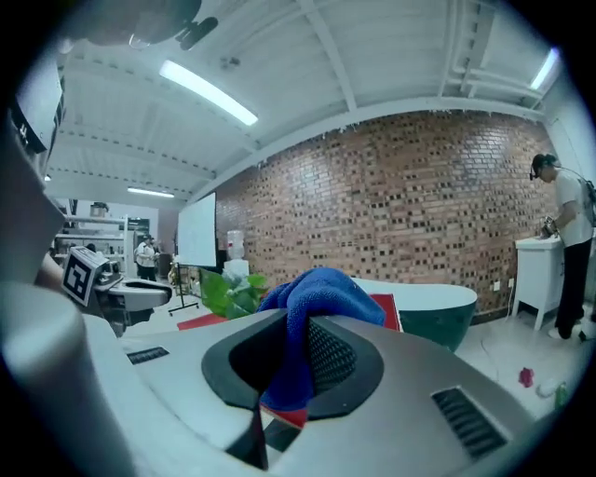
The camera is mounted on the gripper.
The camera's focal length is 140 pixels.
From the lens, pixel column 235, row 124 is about 2.02 m away.
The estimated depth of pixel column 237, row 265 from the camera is 2.29 m.
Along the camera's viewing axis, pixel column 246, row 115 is 1.43 m out.
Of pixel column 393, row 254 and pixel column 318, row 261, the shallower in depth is pixel column 393, row 254.
